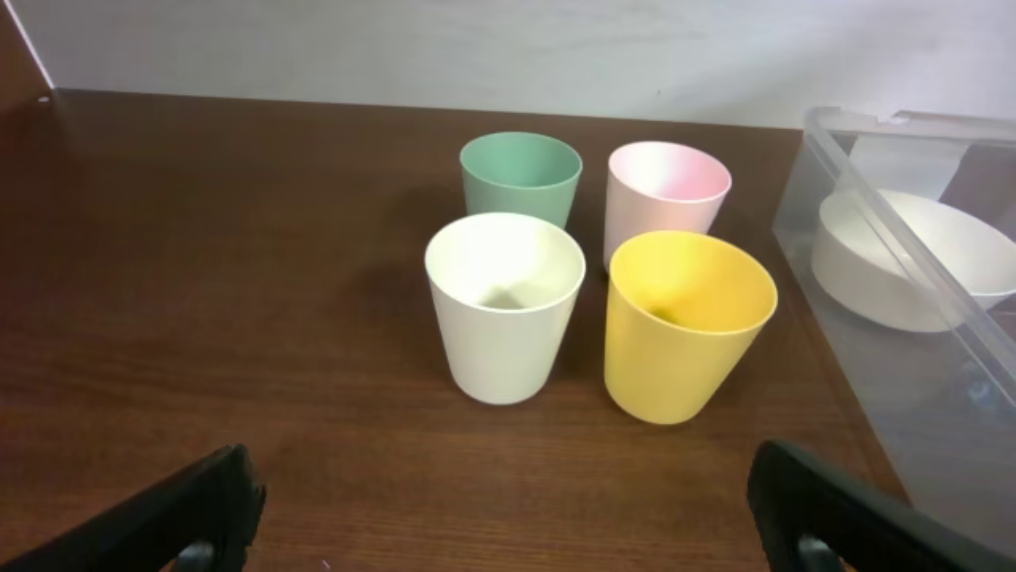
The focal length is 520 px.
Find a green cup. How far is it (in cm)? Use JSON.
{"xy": [519, 166], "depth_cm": 36.7}
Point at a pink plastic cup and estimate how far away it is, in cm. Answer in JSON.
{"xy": [669, 181], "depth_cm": 36.1}
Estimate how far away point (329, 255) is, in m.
0.385
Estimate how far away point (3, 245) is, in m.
0.381
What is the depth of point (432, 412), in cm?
28.4
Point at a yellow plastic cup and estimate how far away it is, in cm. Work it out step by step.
Pixel: (692, 291)
Edge pixels: (611, 396), (723, 242)
Size in the image = sqrt((723 - 611)^2 + (396 - 242)^2) = 190 px
Physical size ≈ 10.2 cm
Depth = focal length * physical size / size in the image = 520 * 10.2 / 190 = 27.9 cm
